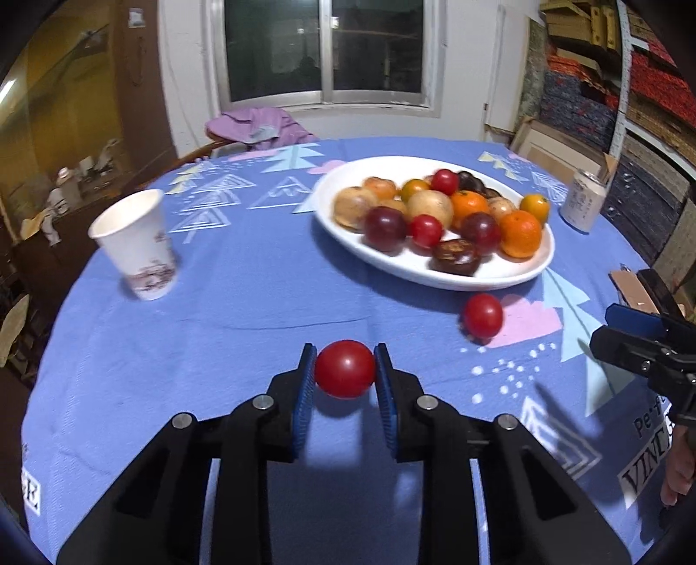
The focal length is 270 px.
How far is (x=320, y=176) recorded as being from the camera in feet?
1.192

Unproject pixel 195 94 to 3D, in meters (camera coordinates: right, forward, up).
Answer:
(-0.697, 0.874, 0.908)

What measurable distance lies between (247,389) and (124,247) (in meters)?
0.144

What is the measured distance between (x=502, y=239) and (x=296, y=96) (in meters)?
1.338

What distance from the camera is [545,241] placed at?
206mm

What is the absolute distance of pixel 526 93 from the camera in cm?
96.0

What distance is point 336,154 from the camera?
422mm

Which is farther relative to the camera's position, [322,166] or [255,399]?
[322,166]

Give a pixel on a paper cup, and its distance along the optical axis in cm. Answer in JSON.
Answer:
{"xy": [137, 244], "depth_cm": 16.1}

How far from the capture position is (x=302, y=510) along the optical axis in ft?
0.325

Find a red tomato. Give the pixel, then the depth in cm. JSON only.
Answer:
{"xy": [345, 368], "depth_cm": 10.6}

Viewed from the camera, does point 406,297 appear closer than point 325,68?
Yes

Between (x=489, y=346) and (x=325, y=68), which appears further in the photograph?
(x=325, y=68)

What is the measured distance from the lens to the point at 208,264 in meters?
0.232

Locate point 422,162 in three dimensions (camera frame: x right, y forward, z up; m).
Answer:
(0.109, 0.332, 0.172)

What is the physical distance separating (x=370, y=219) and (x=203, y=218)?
0.221 metres

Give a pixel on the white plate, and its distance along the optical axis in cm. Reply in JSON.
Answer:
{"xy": [418, 272], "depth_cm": 16.8}

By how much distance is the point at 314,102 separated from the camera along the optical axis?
3.702 feet

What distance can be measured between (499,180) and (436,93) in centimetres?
111.3

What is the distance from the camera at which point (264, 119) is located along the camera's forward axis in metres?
0.839
